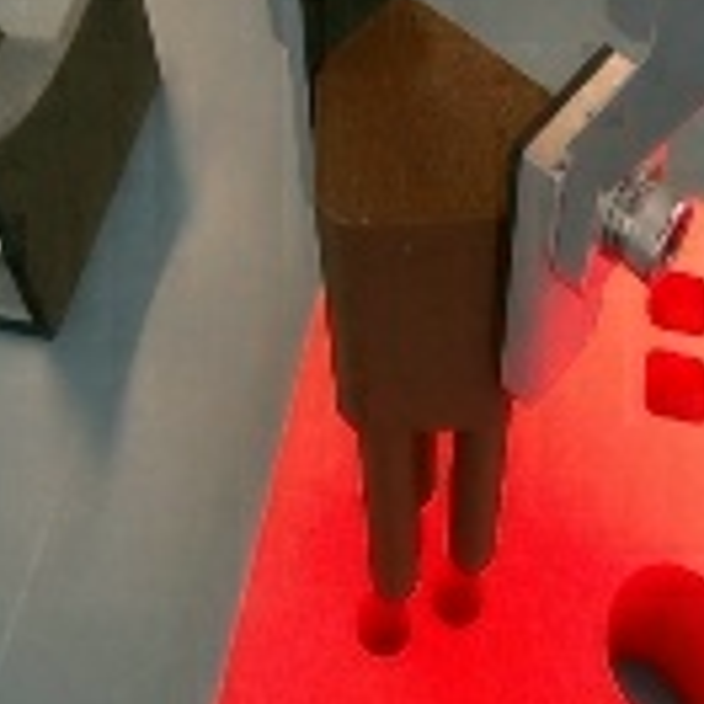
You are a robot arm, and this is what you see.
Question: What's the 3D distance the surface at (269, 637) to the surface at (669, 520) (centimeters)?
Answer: About 11.1 centimeters apart.

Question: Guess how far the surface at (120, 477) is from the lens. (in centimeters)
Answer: It's roughly 29.7 centimeters from the lens.

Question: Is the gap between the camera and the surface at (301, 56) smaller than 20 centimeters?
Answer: yep

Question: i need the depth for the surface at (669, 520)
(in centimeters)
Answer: Roughly 22.2 centimeters from the viewpoint.

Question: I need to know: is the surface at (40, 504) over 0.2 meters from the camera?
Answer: yep

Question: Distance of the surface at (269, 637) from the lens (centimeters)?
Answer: Roughly 21.4 centimeters.

